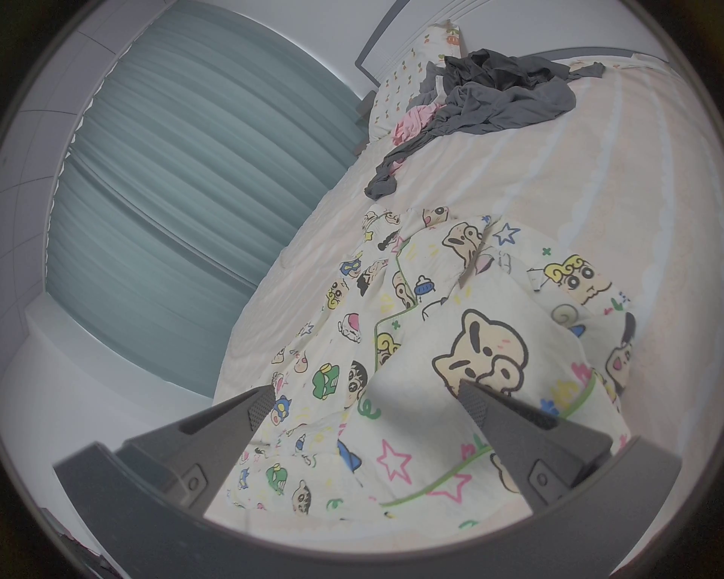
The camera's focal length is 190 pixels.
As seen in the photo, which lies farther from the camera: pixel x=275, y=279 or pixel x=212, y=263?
pixel x=212, y=263
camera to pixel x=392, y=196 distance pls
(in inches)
15.1 inches
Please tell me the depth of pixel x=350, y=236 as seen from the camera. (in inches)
16.7 inches
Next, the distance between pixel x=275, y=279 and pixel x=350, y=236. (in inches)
23.7 inches
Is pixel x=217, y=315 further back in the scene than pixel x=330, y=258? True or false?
true
